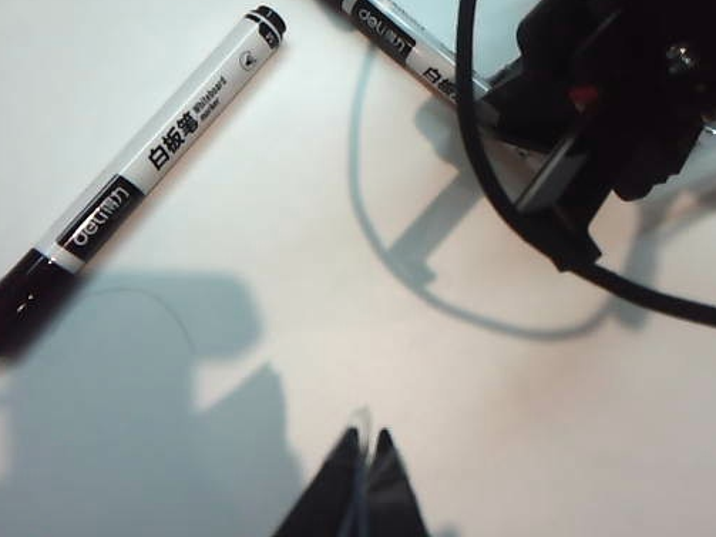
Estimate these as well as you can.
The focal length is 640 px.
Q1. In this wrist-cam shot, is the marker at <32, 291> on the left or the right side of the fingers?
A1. Left

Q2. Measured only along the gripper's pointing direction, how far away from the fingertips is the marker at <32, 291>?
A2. 3.6 in

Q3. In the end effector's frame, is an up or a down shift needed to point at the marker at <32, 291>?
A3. Down

